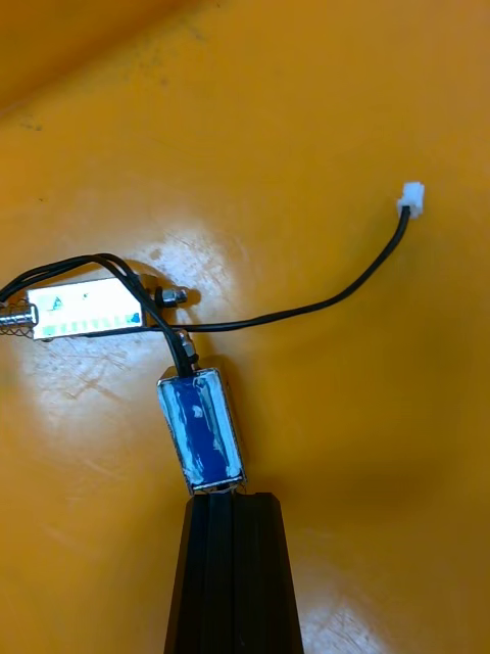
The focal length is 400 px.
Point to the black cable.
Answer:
[308,309]

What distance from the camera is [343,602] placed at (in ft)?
0.35

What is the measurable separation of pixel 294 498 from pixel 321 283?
5.8 cm

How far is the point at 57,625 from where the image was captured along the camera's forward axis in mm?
113

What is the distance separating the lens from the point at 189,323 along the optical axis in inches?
4.32

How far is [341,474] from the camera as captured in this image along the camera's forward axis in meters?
0.11

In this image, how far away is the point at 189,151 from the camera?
0.360ft

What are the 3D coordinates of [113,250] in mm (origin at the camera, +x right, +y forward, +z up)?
(-34, 112, 18)

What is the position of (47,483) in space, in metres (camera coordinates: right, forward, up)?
(-0.054, 0.113, -0.048)

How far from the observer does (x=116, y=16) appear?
10.4cm

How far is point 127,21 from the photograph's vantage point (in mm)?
106

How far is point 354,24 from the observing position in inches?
4.16

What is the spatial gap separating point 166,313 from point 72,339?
0.03m

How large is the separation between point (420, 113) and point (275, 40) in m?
0.04

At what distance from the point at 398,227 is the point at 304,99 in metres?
0.04
